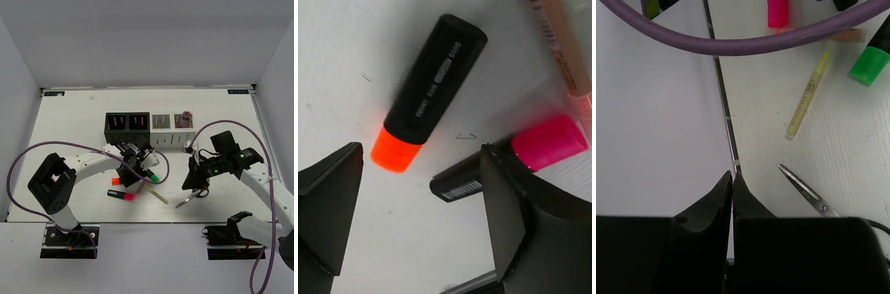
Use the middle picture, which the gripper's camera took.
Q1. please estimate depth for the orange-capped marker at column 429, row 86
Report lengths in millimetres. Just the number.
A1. 149

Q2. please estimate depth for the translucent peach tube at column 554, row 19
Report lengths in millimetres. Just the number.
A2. 124

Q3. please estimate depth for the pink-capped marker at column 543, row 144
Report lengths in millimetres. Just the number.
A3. 163

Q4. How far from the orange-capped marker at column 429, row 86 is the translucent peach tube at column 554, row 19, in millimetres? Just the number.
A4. 62

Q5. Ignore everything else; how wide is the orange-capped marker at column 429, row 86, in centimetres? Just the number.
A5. 2.5

